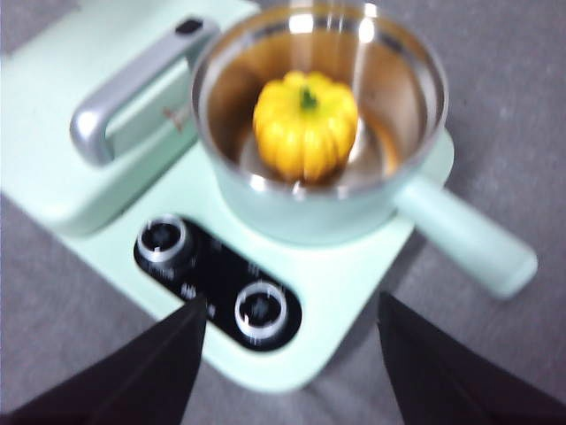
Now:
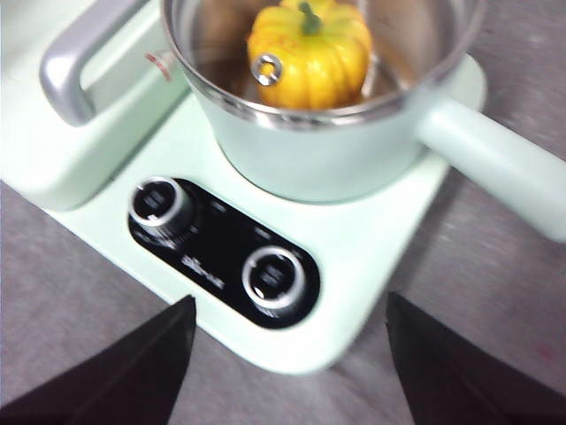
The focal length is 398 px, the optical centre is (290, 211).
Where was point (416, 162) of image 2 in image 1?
[391, 218]
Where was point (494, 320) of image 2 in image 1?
hidden
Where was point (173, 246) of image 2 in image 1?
[174, 275]
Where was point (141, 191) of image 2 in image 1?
[150, 228]
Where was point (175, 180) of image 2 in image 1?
[181, 220]
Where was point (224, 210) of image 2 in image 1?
[220, 247]
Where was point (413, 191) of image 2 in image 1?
[385, 243]
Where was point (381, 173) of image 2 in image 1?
[359, 228]
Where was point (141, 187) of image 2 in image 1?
[150, 224]
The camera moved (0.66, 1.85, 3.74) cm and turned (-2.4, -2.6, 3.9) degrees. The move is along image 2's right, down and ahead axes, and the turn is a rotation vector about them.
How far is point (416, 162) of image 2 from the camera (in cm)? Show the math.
Match in image 1: (391, 218)
Lens distortion: small
With the camera's turn undone = (391, 218) rotated by (2.4, 2.6, -3.9) degrees = (410, 194)
Parallax in y = 194 - 162 = 32 px
Pixels from centre = 194 - 211 = -17 px
Depth = (focal length * move down - pixels from centre * move ahead) / parallax = (398 * 1.85 - (-17) * 3.74) / 32 = (736.3 - (-63.58)) / 32 = 799.88 / 32 = 25.0 cm
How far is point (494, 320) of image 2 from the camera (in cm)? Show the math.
Match in image 1: hidden, so can't triangulate
Estimated depth ≈ 26.6 cm
